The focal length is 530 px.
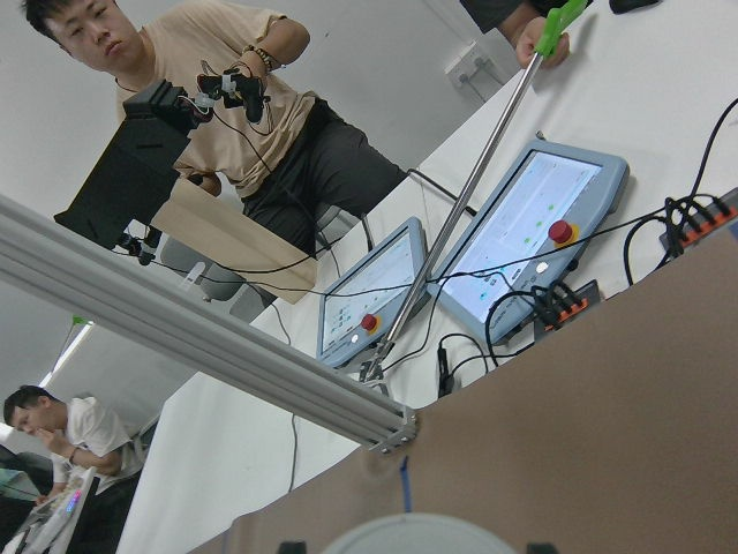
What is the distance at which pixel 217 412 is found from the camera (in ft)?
4.920

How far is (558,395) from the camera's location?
1.657 feet

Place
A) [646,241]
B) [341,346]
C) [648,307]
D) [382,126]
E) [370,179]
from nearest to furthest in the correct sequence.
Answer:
[648,307] < [646,241] < [341,346] < [370,179] < [382,126]

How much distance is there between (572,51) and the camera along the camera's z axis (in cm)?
92.8

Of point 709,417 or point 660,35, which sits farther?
point 660,35

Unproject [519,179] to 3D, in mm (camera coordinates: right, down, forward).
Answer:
(234, -149, 830)

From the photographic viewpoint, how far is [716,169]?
1.953 ft

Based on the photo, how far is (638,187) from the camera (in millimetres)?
669

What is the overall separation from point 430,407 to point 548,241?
272 mm

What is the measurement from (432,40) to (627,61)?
1.581m

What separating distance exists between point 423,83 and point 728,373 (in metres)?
2.161

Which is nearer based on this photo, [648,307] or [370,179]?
[648,307]

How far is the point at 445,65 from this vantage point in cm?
230.1

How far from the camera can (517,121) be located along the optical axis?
3.162 feet

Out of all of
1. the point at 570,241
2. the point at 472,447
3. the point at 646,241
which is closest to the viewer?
the point at 472,447

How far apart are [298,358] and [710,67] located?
0.623 m

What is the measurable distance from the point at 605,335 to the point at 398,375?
0.453 m

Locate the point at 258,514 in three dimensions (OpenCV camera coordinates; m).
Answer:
(-0.173, 0.375, 0.833)

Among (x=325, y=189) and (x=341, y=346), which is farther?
(x=325, y=189)

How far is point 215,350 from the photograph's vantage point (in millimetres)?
515

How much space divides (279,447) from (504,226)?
26.08 inches

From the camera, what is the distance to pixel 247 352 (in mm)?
519

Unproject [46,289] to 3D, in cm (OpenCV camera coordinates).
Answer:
(-27.1, 1.2, 44.6)
